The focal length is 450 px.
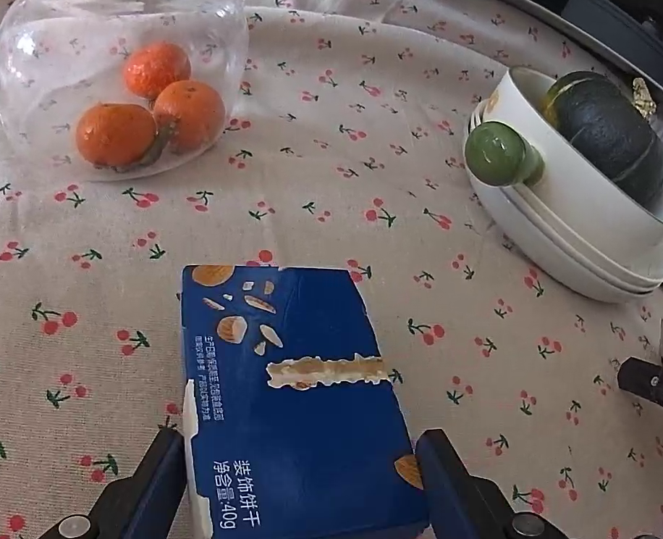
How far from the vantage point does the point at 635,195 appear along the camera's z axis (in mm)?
220

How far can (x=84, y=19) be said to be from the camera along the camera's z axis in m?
0.148

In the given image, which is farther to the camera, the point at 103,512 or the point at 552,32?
the point at 552,32

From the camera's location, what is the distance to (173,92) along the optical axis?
8.11 inches

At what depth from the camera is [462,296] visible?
0.211 meters

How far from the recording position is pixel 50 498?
101 mm

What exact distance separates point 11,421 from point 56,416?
0.055ft

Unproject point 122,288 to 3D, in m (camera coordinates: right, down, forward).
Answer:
(-0.080, 0.006, 0.157)

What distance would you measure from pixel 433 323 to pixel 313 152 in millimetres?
120

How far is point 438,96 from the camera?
13.83 inches

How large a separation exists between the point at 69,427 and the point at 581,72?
32.5 centimetres

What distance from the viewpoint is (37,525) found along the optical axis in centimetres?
9.4

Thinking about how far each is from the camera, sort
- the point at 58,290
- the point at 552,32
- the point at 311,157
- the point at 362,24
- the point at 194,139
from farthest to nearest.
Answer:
the point at 552,32 > the point at 362,24 > the point at 311,157 > the point at 194,139 > the point at 58,290

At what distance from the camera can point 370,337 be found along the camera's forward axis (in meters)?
0.129

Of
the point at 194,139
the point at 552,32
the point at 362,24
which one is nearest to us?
the point at 194,139

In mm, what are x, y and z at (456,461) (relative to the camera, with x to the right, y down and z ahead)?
(30, 43, 93)

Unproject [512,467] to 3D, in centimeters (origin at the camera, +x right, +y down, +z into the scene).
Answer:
(7.6, 7.9, 15.9)

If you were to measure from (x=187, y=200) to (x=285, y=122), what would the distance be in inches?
3.76

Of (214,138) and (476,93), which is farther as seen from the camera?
(476,93)

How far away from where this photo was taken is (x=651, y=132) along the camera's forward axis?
0.210 metres

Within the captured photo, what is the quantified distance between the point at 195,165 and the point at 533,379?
197 mm

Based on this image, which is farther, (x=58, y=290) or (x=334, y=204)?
(x=334, y=204)

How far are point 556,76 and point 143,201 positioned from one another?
36.1cm
